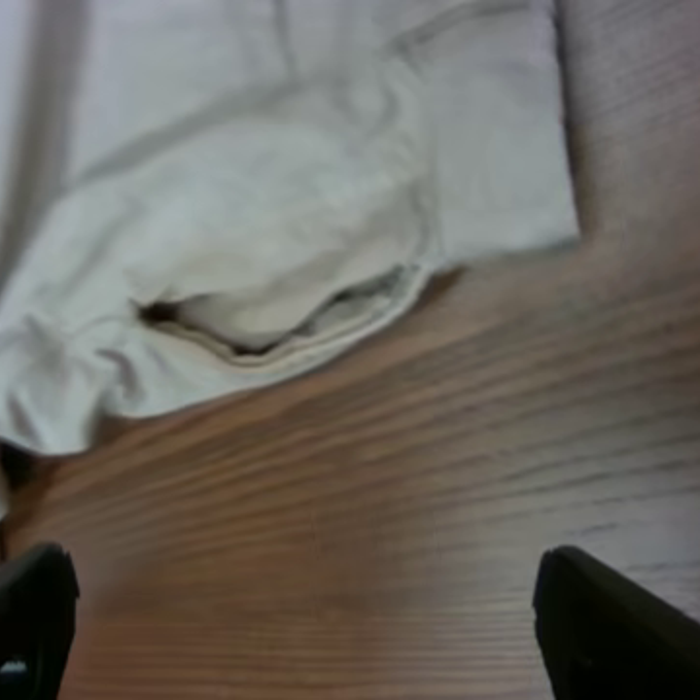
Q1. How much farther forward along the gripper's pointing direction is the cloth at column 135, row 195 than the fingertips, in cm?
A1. 20.3 centimeters

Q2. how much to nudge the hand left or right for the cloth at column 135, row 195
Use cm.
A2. 7.4 centimeters to the left

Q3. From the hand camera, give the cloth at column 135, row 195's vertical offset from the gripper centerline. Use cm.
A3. 1.8 centimeters up

